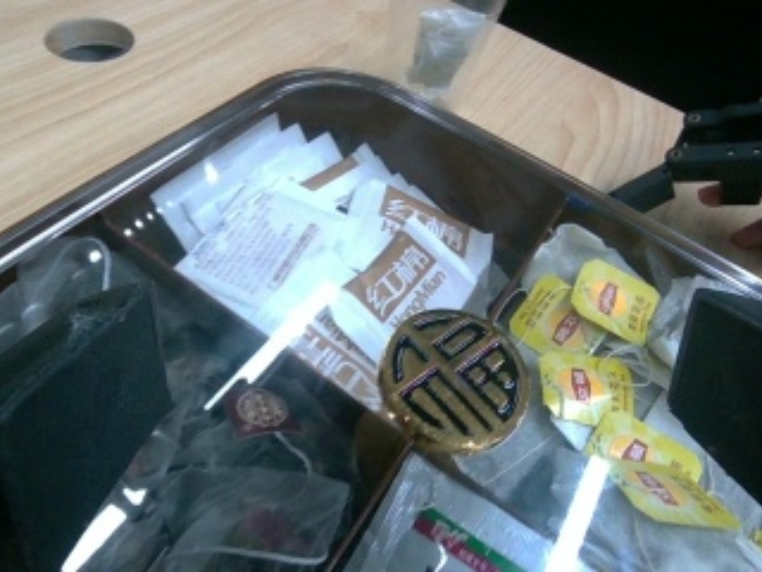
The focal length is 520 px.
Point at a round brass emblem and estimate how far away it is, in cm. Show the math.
Position in the image: (456, 384)
Edges: (398, 327), (506, 435)
Size in the image = √((506 − 398)² + (435 − 327)²) = 153 px
True size ≈ 3.1 cm
Distance = focal length × true size ÷ size in the image = 520 × 3.1 ÷ 153 = 10.5 cm
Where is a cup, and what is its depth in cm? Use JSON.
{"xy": [441, 29], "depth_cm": 28.7}
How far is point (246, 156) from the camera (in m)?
0.212
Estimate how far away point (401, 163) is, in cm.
24.1
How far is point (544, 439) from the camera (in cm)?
16.5
